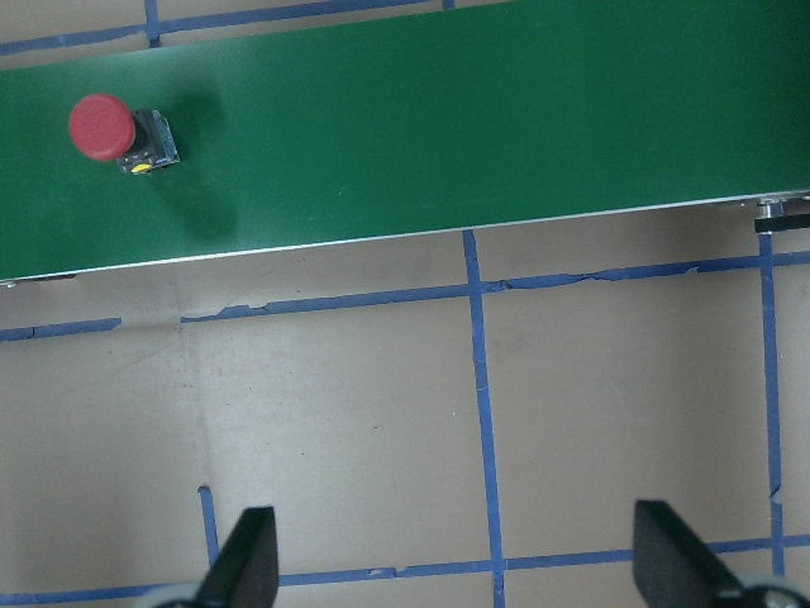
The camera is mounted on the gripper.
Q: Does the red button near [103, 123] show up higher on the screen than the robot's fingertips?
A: Yes.
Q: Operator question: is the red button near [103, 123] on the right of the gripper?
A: No.
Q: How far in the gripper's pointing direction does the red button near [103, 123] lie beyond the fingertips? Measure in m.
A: Approximately 0.218 m.
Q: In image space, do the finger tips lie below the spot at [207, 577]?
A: No.
